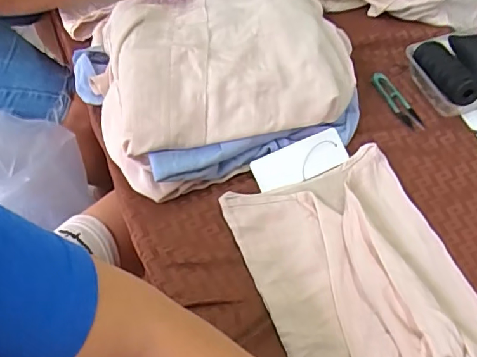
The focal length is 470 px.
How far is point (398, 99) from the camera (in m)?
0.628
